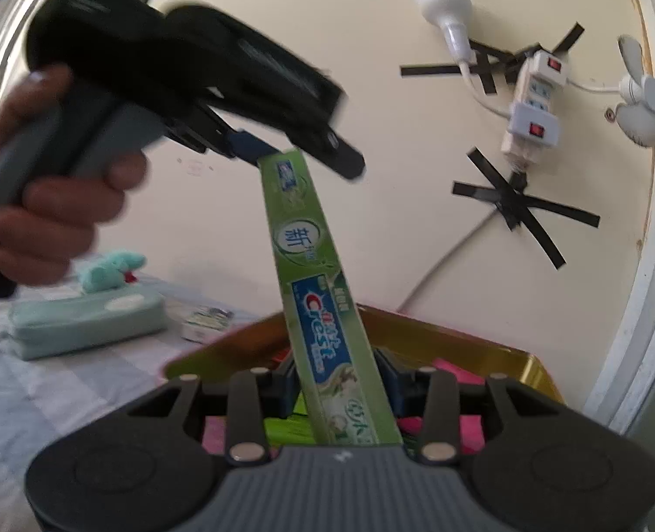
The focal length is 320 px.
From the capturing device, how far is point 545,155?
1.176 feet

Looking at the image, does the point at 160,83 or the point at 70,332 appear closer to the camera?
the point at 160,83

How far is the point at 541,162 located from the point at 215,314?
49.2 cm

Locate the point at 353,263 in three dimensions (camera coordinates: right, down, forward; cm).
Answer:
(3.7, -0.3, 45.8)

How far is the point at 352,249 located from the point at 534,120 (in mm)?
303

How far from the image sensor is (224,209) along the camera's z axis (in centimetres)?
50.3

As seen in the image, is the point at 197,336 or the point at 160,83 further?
the point at 197,336

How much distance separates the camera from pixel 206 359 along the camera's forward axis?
229mm

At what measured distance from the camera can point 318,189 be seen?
17.94 inches

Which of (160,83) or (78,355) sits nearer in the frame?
(160,83)

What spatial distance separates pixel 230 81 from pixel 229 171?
423 mm

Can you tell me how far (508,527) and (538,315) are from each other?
0.457m

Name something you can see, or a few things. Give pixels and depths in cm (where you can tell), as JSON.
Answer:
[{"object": "long green cardboard toothpaste box", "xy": [324, 312]}, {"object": "open pink gold-lined carton", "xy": [500, 359], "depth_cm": 36.2}]

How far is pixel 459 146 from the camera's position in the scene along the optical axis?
0.393 meters

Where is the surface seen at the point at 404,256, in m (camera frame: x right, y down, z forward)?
(0.105, -0.014, 0.437)

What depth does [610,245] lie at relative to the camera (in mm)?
344

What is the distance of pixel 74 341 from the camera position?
26.3 centimetres

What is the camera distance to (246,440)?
0.059 meters
